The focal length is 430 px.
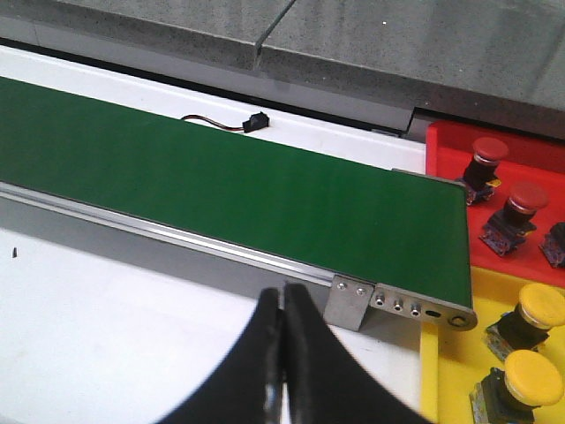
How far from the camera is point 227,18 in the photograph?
0.632 meters

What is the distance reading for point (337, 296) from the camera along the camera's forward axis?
36.3cm

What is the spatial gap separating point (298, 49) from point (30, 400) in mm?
485

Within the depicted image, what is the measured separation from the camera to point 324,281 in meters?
0.357

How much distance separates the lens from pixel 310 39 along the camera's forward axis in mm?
608

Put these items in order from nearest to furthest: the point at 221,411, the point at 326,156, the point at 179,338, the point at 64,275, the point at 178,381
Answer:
the point at 221,411, the point at 178,381, the point at 179,338, the point at 64,275, the point at 326,156

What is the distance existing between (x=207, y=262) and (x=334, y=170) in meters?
0.158

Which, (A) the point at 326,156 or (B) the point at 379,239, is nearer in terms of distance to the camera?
(B) the point at 379,239

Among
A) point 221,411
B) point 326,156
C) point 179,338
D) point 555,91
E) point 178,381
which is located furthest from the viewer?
point 555,91

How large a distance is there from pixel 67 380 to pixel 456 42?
25.29 inches

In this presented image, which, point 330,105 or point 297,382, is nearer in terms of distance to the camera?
point 297,382

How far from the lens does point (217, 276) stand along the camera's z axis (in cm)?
42.2

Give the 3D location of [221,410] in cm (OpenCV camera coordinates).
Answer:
(-0.8, 3.0, 6.4)

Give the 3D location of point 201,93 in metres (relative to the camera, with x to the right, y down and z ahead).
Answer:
(-0.118, -0.165, 0.659)

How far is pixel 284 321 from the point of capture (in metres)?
0.093

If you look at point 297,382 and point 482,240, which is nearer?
point 297,382

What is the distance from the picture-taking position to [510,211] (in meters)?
0.441

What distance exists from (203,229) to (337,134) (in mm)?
310

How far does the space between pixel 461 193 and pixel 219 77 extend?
385 mm

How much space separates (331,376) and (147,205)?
1.105ft

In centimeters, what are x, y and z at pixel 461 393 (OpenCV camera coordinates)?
(14.8, 15.6, 35.8)

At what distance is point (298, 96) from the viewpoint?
63.2 cm

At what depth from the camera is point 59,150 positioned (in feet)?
1.399
